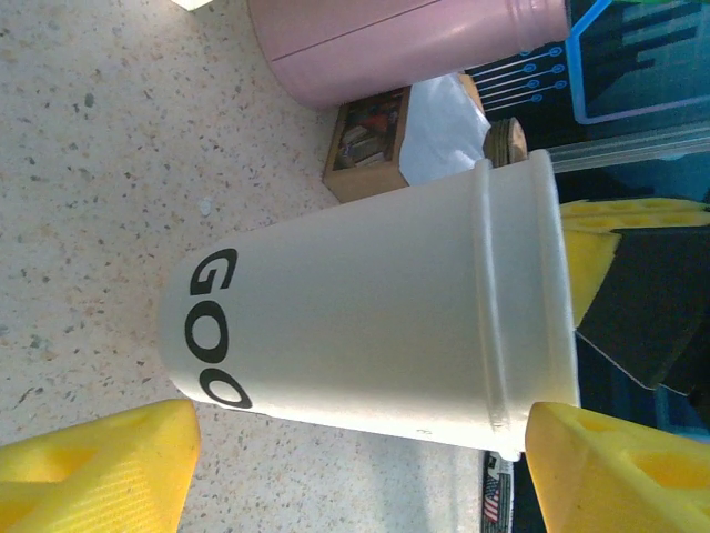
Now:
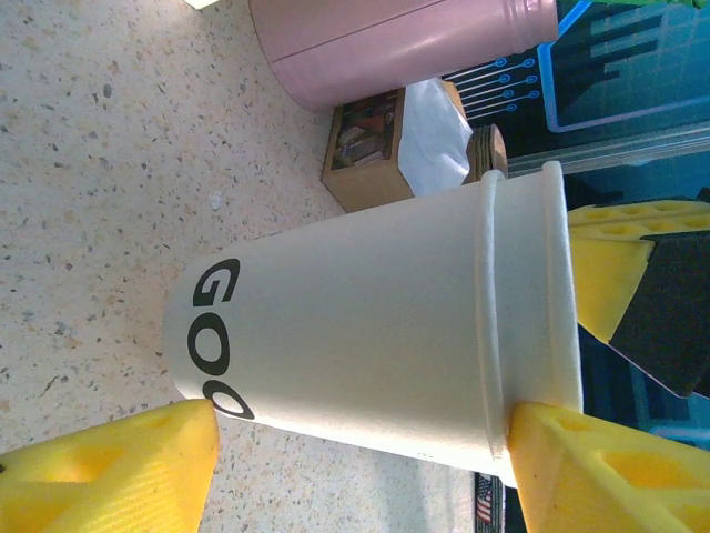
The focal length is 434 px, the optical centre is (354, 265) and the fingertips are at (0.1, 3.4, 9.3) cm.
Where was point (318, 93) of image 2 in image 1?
[320, 93]
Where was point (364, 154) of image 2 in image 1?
[366, 155]
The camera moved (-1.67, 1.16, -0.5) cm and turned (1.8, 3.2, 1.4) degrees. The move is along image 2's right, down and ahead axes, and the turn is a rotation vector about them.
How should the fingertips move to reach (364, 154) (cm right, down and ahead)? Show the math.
Match in image 1: (366, 155)
Lens distortion: small
Corrected for the turn = (366, 155) rotated by (-1.8, -3.2, -1.4) degrees = (339, 169)
Disparity in x = 339 - 364 = -25 px
Pixels from centre = 339 - 354 = -15 px
Depth = (focal length * move right - pixels from centre * move ahead) / disparity = (434 * (-1.67) - (-15) * (-0.5)) / (-25) = (-724.78 - 7.5) / (-25) = -732.28 / (-25) = 29.3 cm
Right of the camera = (x - centre x) * depth / focal length = (364 - 354) * 29.3 / 434 = 0.7 cm
Down from the camera = (y - centre y) * depth / focal length = (154 - 265) * 29.3 / 434 = -7.5 cm
From the fingertips = (right, down, depth) - fingertips = (0.7, -7.5, 29.3) - (0.1, 3.4, 9.3) = (0.6, -10.9, 20.0) cm
If I closed now, would that point be between the fingertips? no
